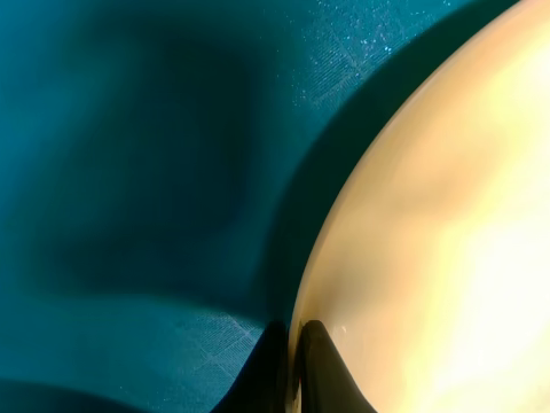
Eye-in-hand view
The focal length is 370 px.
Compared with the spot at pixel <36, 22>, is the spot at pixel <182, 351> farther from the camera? Yes.
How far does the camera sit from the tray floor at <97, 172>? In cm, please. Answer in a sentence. The estimated depth of the tray floor at <97, 172> from the camera is 8.5 cm.
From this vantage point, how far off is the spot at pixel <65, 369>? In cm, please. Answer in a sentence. The camera is separated from the spot at pixel <65, 369> by 10.1 cm.
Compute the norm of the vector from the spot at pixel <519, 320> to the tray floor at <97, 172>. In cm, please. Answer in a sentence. distance from the spot at pixel <519, 320> to the tray floor at <97, 172> is roughly 12.0 cm
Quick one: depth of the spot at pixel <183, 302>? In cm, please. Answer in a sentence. The photo places the spot at pixel <183, 302> at a depth of 9.7 cm.
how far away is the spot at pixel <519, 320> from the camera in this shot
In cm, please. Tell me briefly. The depth at the spot at pixel <519, 320> is 10.4 cm.
